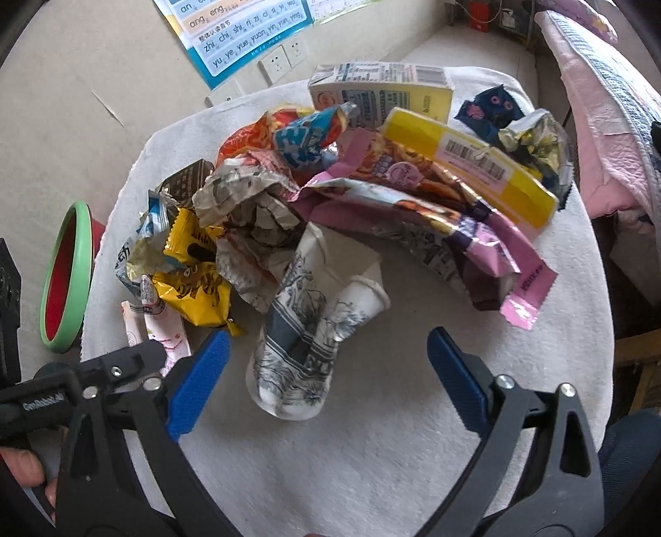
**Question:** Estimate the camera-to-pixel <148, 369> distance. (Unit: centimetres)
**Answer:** 10.8

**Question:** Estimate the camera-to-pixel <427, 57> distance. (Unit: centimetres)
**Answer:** 94.3

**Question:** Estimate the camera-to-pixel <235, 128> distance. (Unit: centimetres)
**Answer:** 24.6

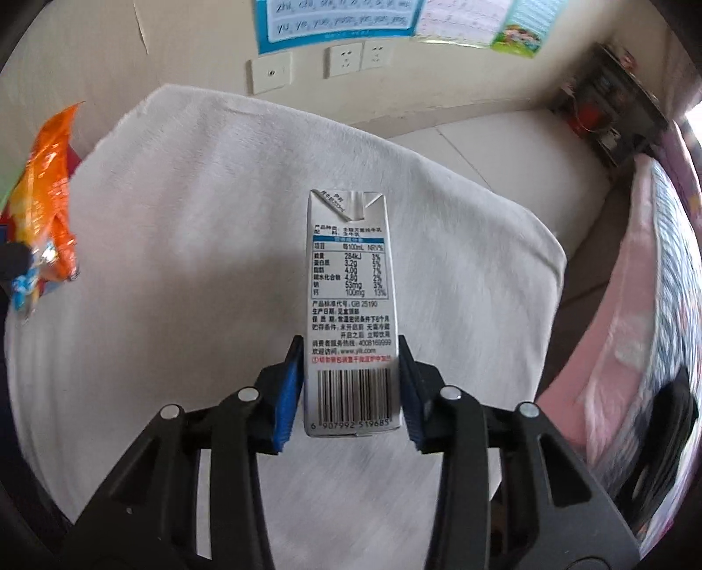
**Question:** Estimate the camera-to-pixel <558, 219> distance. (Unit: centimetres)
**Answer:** 84.8

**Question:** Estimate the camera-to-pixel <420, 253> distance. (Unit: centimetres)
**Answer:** 19.6

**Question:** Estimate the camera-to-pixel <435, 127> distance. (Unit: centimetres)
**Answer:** 89.7

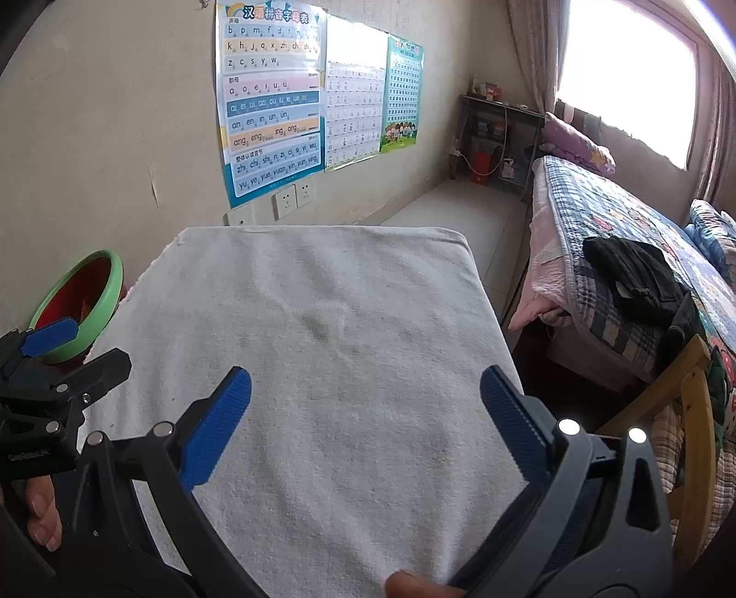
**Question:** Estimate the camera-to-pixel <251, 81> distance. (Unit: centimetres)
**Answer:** 52.9

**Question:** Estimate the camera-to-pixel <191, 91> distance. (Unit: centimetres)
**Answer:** 41.7

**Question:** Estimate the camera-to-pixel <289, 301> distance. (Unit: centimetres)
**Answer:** 34.5

